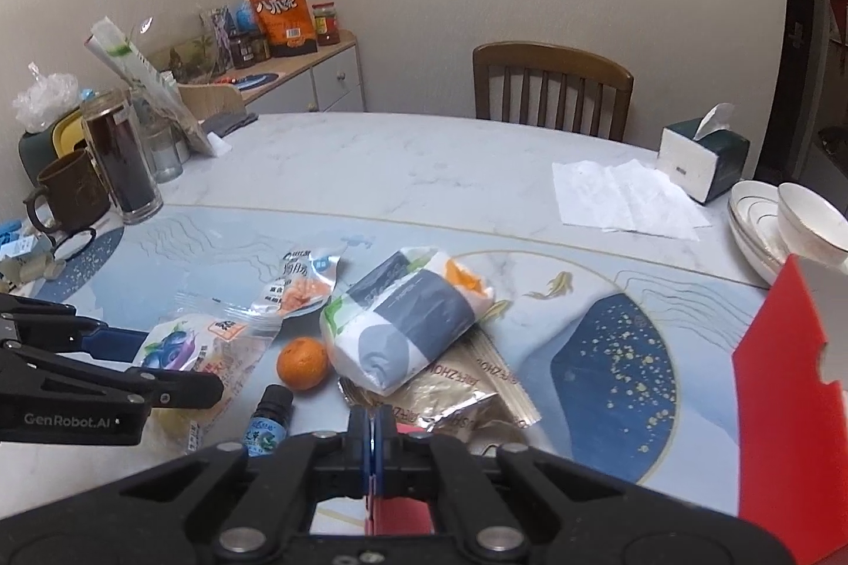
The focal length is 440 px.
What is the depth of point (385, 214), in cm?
44.4
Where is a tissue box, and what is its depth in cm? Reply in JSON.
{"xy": [706, 166], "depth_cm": 38.3}
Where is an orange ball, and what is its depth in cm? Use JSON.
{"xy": [302, 367], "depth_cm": 28.0}
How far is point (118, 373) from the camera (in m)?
0.16
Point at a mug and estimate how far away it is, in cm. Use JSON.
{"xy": [71, 187], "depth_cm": 48.4}
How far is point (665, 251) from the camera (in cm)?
36.2
